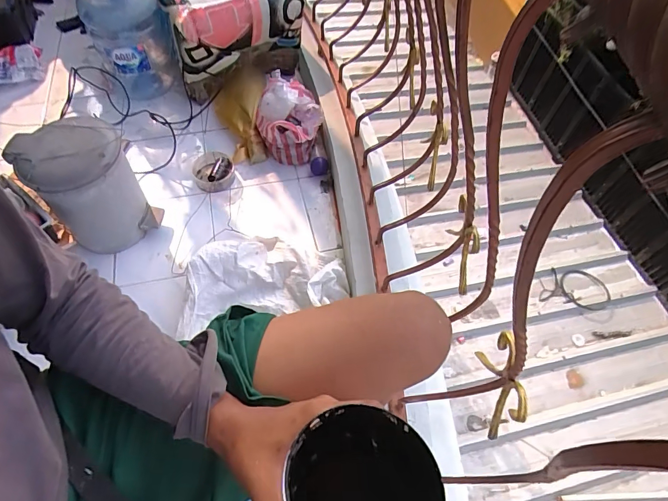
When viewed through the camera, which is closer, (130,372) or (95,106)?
(130,372)

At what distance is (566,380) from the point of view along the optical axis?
6.778ft

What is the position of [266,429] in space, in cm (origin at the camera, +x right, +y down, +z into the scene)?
(-5.2, 13.6, 29.8)

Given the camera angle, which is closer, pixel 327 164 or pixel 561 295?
pixel 327 164

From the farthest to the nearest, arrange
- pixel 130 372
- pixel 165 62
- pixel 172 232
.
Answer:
1. pixel 165 62
2. pixel 172 232
3. pixel 130 372

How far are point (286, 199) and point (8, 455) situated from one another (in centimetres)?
109.5

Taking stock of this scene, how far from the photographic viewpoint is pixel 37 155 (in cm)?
90.5

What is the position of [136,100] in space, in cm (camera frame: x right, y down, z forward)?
(-78.1, -59.3, 148.6)

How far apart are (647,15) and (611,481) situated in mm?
2268

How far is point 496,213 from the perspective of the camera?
1.569 ft

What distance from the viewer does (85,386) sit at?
35.4 centimetres

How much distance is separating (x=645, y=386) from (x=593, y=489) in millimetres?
646

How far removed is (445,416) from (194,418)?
0.82m

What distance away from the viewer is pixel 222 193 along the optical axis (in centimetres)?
128.6

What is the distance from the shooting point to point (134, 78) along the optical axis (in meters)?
1.41

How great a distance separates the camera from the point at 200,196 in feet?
4.17

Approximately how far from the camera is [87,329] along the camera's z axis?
33.4 cm

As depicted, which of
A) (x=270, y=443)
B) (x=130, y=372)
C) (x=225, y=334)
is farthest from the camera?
(x=225, y=334)

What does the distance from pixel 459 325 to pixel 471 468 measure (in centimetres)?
68.8

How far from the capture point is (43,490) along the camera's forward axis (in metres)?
0.28

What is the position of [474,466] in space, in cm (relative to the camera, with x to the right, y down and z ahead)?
(60.7, 95.1, 183.1)

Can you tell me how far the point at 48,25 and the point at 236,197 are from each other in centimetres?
144.8

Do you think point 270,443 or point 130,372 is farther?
point 130,372
